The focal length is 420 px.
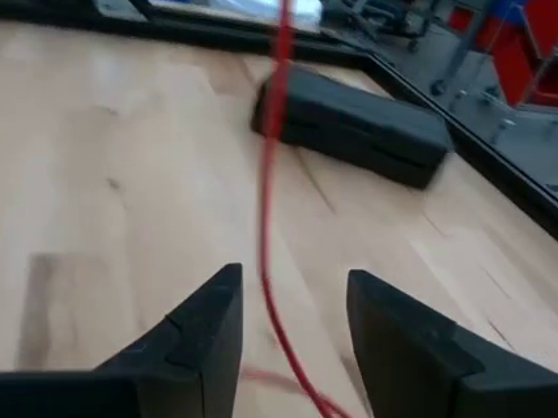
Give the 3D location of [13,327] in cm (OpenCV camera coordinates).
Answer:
(-10.5, 4.7, 16.1)

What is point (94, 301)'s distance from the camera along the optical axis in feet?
0.593

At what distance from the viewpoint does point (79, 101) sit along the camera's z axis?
0.314m

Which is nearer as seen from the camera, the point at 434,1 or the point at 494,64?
the point at 494,64

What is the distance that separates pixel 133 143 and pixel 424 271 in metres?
0.208

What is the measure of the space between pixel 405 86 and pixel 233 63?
0.199 meters

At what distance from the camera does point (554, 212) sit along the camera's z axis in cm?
33.9

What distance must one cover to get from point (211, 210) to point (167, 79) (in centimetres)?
19.3

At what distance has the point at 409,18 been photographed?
3.689 m

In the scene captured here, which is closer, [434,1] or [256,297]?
[256,297]

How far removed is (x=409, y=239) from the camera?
28.3 cm

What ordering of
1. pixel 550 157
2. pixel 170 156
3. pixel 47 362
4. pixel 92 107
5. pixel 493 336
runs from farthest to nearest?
pixel 550 157 → pixel 92 107 → pixel 170 156 → pixel 493 336 → pixel 47 362

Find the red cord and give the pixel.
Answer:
(269, 171)

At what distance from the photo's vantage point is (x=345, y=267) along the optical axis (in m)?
0.243

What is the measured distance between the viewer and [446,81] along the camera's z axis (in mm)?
3190

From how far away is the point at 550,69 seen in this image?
8.819 ft

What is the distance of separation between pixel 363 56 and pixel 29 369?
52.0 cm

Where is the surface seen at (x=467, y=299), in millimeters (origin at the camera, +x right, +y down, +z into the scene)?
(108, 53, 249)
